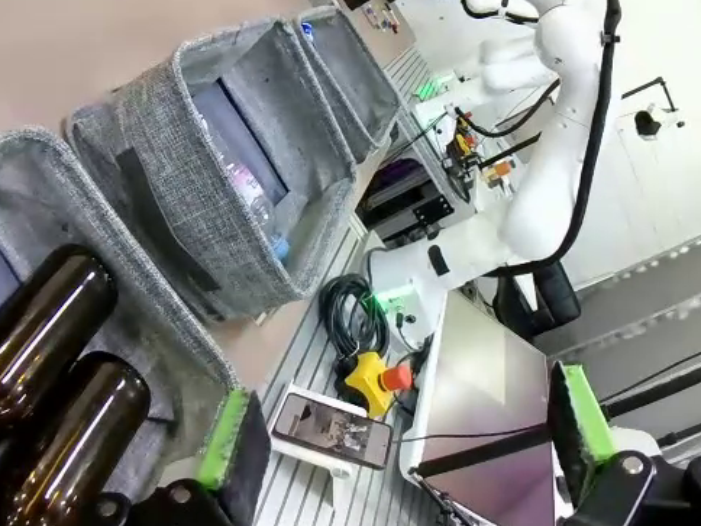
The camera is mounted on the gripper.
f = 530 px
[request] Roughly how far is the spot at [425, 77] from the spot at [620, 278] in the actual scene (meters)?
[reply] ~2.102 m
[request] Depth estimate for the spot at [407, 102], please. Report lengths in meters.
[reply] Looks like 2.023 m.
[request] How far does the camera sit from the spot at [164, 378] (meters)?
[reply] The depth is 0.350 m.
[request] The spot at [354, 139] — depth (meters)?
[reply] 0.704 m or so.
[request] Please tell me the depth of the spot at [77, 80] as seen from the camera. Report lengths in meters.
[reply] It's roughly 0.398 m from the lens.
